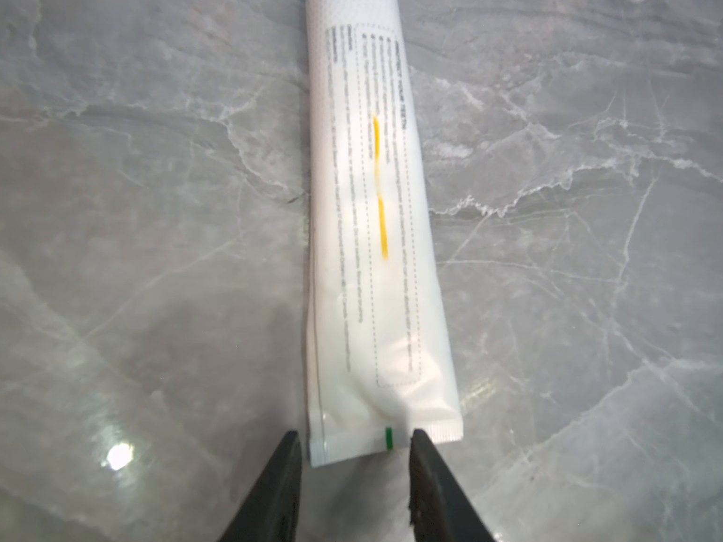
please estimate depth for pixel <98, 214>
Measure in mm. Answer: 98
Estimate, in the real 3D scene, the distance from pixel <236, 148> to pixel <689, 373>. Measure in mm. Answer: 193
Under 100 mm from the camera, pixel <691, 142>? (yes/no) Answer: no
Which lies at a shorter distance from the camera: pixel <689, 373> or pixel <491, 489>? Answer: pixel <491, 489>
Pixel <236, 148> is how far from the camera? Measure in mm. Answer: 109
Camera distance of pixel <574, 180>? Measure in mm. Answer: 134
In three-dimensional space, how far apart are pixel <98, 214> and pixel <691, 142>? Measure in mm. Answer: 247
